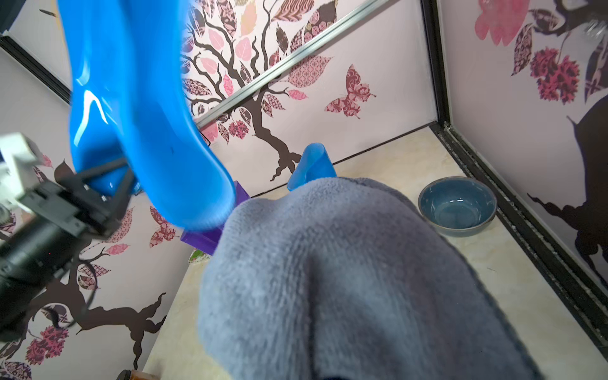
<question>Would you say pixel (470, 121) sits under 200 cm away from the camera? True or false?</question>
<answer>true</answer>
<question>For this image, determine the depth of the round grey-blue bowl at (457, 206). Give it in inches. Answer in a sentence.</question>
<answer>From the viewpoint of this photo, the round grey-blue bowl at (457, 206) is 20.8 in away.</answer>
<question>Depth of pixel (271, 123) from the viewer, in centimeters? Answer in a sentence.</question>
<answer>In this image, the depth of pixel (271, 123) is roughly 88.5 cm.</answer>
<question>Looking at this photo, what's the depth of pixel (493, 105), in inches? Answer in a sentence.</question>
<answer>The depth of pixel (493, 105) is 19.5 in.</answer>
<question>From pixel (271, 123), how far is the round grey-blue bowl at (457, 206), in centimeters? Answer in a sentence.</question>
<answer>Between pixel (271, 123) and the round grey-blue bowl at (457, 206), the distance is 68.2 cm.</answer>
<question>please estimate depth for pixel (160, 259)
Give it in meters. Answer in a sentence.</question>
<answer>Measured from the camera, pixel (160, 259) is 0.958 m away.</answer>
